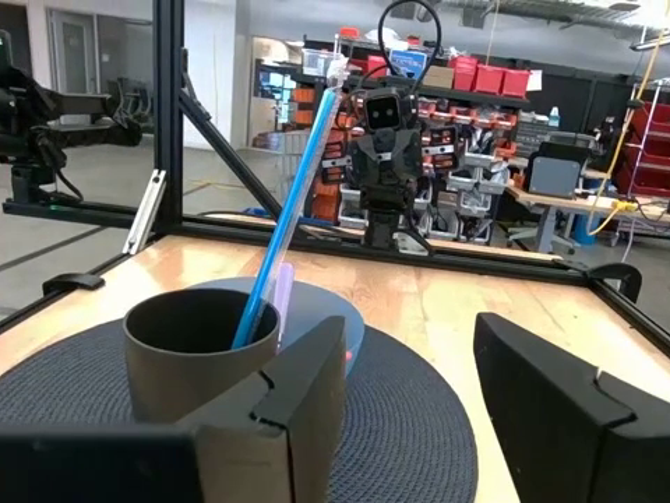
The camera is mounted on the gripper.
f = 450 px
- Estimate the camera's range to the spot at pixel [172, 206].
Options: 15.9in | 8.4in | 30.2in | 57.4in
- 30.2in
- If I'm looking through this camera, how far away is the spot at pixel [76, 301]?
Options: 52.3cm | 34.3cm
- 52.3cm
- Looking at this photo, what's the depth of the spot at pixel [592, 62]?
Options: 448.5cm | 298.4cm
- 448.5cm
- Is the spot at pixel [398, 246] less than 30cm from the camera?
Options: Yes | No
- No
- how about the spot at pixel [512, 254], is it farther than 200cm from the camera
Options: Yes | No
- No
